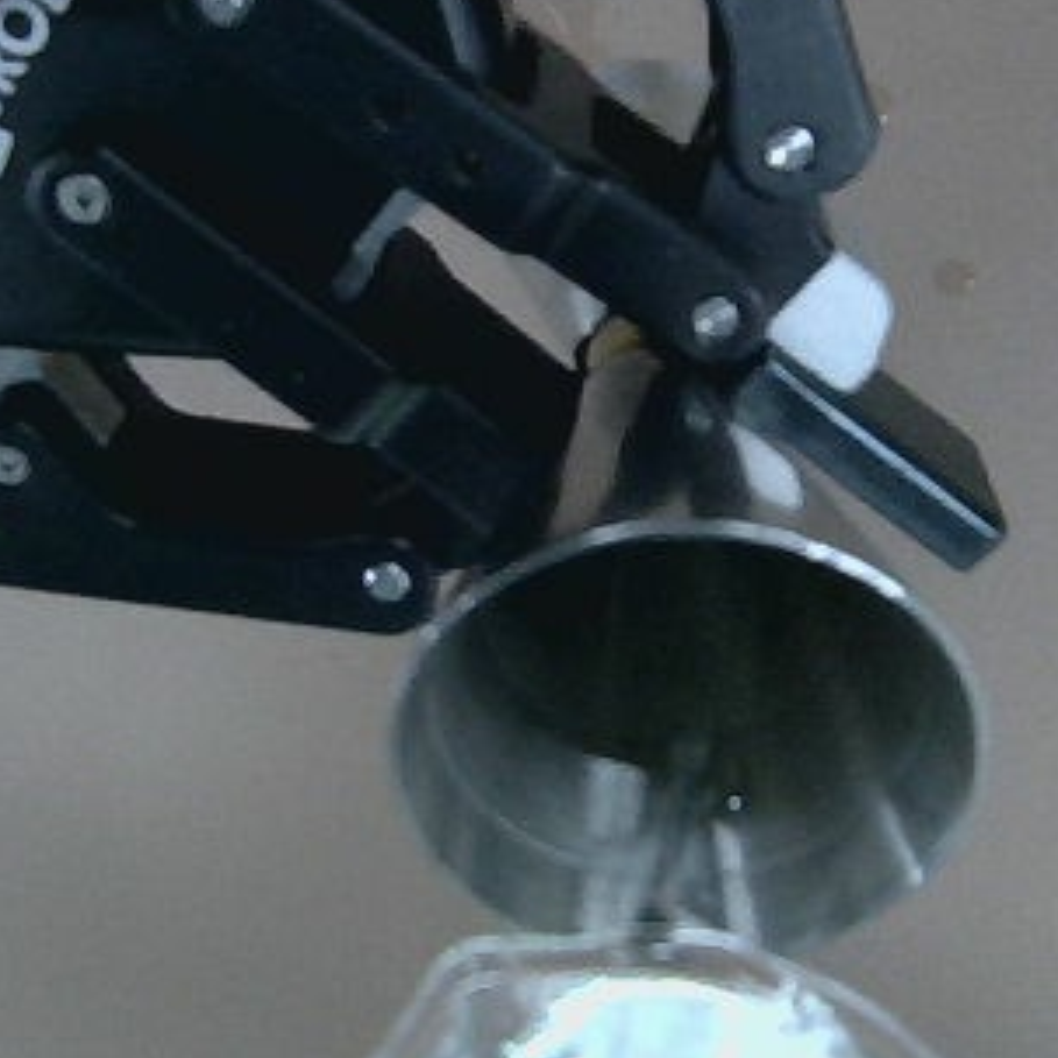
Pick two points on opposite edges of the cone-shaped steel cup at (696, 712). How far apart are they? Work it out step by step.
Physical size: about 4.7 cm
Edge pixels: (482, 572), (932, 866)
Size in pixels = sqrt((932 - 482)^2 + (866 - 572)^2) = 538 px
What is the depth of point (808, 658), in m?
0.155
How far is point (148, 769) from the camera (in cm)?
47.4
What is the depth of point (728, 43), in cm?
15.8
